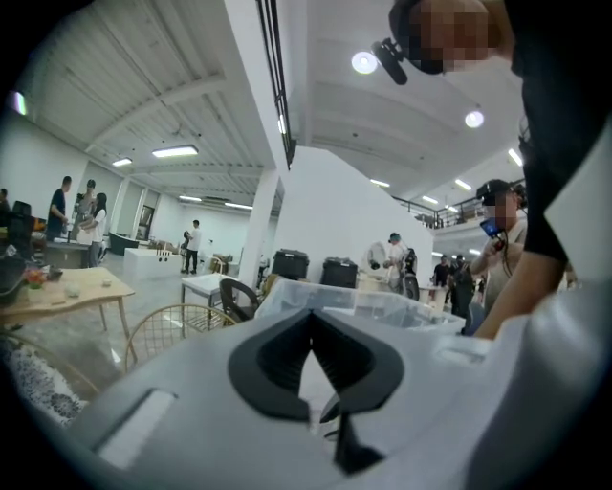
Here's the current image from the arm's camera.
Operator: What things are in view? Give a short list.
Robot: People, wooden table, chairs, clear plastic bin, black cases, ceiling lights
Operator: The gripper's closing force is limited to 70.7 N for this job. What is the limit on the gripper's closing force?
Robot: The closing force is limited to 70.7 N.
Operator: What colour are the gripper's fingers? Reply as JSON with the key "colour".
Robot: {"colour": "black"}
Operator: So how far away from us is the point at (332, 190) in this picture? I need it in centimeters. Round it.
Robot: 327
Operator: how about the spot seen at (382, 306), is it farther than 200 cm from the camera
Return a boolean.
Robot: false
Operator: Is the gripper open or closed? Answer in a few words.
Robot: Tips touching, with a gap between
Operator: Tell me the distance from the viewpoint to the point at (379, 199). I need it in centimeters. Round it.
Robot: 338
